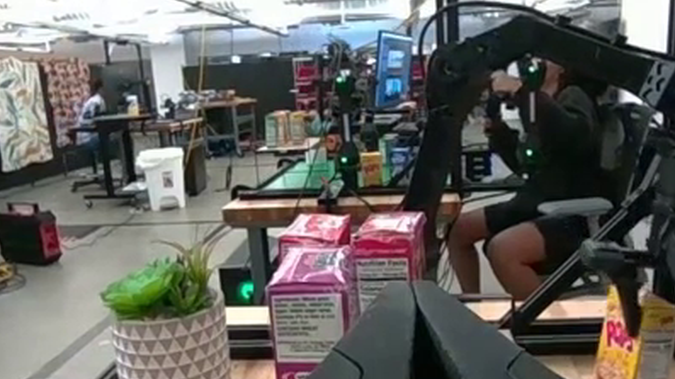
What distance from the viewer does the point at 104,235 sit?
520.2 cm

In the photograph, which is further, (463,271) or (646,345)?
(463,271)

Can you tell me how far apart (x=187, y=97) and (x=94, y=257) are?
6.535 feet

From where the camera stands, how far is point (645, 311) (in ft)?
1.82

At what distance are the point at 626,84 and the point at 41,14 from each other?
19.451ft

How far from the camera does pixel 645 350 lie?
56.1 cm

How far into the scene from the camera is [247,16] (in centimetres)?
541.7

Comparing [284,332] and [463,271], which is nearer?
[284,332]

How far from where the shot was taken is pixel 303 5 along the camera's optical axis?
539.7 centimetres

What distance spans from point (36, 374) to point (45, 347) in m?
0.31

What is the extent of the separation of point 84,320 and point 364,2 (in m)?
3.75

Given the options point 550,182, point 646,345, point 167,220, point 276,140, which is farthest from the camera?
point 167,220

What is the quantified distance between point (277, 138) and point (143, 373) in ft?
5.67

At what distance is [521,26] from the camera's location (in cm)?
58.8

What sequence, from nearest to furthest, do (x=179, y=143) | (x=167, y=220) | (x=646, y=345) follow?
(x=646, y=345) → (x=167, y=220) → (x=179, y=143)

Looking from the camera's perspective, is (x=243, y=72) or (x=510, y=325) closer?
(x=510, y=325)

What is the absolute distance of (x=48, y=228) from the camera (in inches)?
173.68

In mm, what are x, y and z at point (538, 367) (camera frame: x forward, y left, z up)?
(67, -25, -23)

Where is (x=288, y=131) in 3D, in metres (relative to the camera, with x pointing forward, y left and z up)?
(2.289, 0.199, 0.235)

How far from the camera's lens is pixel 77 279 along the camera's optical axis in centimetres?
400.7

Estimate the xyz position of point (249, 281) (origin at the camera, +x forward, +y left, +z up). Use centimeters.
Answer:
(229.9, 36.5, -38.3)

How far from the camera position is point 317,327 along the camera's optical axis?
0.29m

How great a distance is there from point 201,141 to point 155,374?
214.66 inches
